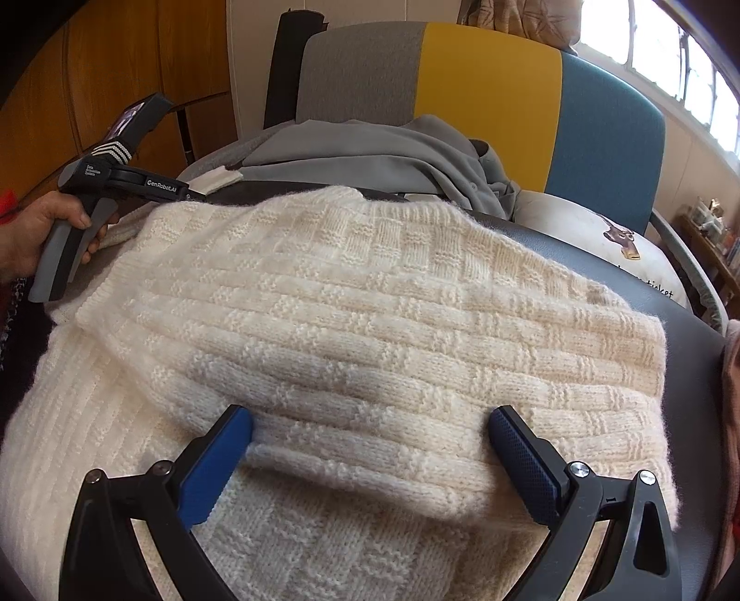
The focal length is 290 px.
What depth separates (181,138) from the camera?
2.376ft

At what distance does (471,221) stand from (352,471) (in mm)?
177

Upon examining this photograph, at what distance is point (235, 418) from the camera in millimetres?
88

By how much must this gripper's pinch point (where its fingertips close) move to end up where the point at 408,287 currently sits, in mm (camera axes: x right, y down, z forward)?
(19, -55, 19)

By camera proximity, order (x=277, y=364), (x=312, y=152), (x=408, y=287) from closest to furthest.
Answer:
(x=277, y=364)
(x=408, y=287)
(x=312, y=152)

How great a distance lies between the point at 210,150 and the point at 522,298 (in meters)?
1.302

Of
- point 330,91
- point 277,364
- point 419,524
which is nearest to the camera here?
point 419,524

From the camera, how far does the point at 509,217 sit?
0.548 metres

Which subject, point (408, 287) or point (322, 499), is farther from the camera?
point (408, 287)

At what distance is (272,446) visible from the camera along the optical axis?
93 millimetres

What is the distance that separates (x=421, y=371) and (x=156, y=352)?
130 mm

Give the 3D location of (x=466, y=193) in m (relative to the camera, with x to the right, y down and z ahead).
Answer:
(0.188, -0.251, 0.489)

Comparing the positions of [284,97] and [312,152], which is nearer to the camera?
[312,152]

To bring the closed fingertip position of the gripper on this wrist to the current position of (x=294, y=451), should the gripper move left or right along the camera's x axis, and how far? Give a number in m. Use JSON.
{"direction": "left", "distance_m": 0.027}

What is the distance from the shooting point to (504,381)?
0.111 meters

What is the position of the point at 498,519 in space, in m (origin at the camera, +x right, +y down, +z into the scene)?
(0.044, 0.068, 0.074)

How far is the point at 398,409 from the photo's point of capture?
0.328 feet

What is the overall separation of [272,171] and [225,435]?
1.864ft

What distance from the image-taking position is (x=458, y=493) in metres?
0.079

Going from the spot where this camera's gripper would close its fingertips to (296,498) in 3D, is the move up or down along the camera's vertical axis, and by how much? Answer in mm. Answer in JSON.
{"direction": "down", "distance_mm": 28}

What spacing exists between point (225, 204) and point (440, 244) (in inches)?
9.59

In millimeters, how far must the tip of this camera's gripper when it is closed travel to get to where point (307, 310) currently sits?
52

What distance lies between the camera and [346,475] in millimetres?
84

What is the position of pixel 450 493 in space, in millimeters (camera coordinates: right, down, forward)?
(27, 56, 79)

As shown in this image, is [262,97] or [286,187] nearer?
[286,187]

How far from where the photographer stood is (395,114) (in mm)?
606

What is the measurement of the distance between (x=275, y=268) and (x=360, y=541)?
14.5cm
